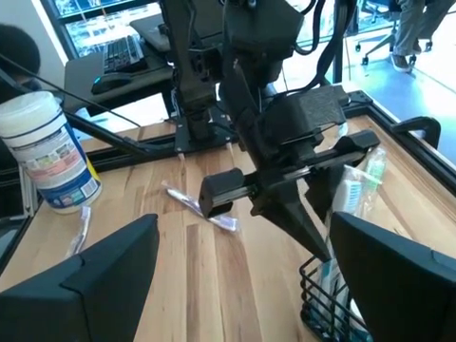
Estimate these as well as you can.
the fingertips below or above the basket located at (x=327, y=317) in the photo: Above.
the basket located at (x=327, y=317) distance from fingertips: 25.8cm.
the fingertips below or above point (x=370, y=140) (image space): Below.
